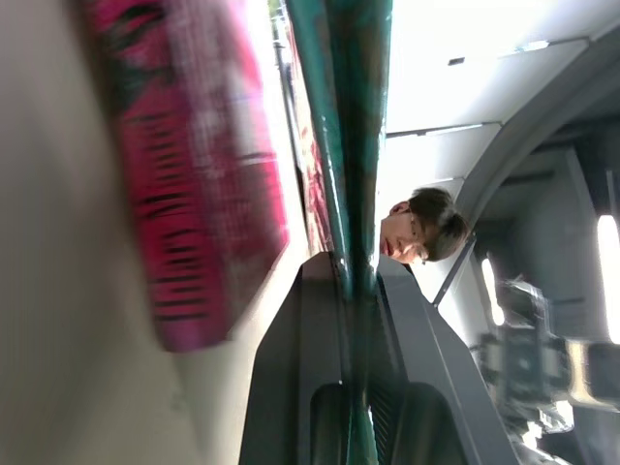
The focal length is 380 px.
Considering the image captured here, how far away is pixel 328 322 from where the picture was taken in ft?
0.22

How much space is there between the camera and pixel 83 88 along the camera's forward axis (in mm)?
86

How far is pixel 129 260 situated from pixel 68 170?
0.02 m

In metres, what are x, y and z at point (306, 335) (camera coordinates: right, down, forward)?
(-0.001, 0.017, 0.064)

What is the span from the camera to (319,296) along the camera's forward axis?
71 mm

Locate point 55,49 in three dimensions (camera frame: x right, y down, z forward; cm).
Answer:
(-5.6, -4.1, 8.2)

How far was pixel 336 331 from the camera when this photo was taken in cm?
6.5

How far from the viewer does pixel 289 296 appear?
72 millimetres

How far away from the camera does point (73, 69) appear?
85 mm

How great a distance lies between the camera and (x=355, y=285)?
7.2 cm

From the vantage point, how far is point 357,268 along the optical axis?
0.07 m

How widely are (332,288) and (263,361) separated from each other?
2.0 centimetres

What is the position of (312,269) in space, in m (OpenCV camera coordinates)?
(0.001, 0.007, 0.080)

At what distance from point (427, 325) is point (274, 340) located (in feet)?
0.09

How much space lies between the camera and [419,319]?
6.7 centimetres
